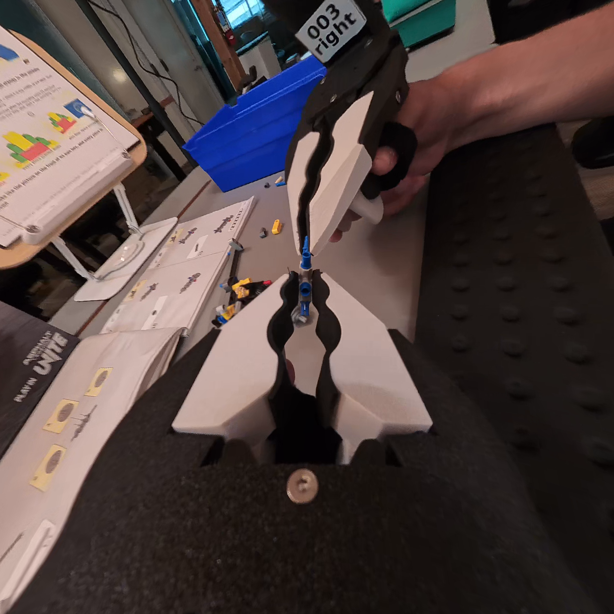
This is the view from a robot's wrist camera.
### distance from camera to pixel <213, 408>? Roughly is fine.
~0.07m

### Looking at this photo, is pixel <381, 90> or pixel <240, 363> farther from where the picture was taken?
pixel <381, 90>

### Range to pixel <136, 393>? Roughly is fine.
~0.23m

### what's the real distance pixel <267, 117> to pixel <602, 431>
Roughly is fine.
~0.49m

### Which is farther from the spot the photo was taken from, pixel <267, 117> or pixel <13, 504>?
pixel <267, 117>

### Pixel <602, 431> — depth? Roughly is fine.
~0.10m

### Measure the straight-line distance from pixel <381, 90> to pixel <13, 504>. Roughly is fine.
~0.45m

